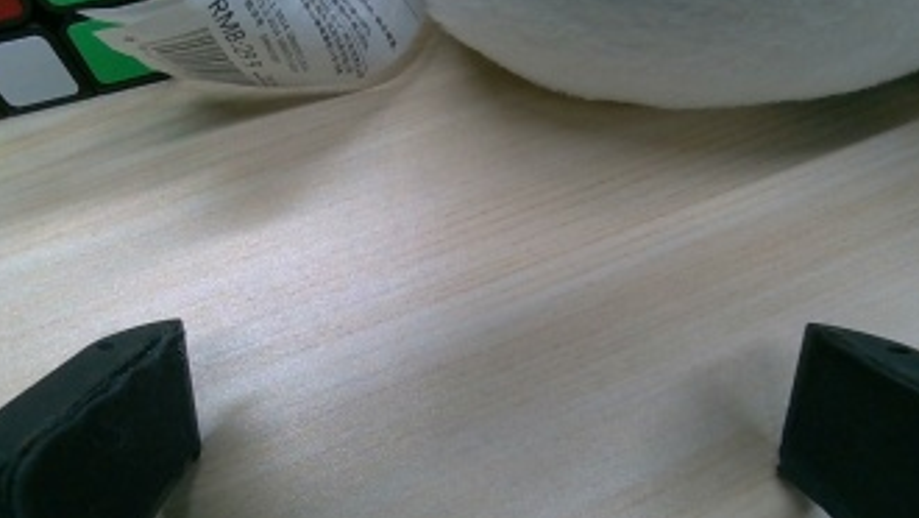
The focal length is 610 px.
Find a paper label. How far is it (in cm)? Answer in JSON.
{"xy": [304, 34], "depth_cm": 11.0}
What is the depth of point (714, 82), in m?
0.101
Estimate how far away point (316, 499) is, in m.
0.094
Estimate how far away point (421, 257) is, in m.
0.113
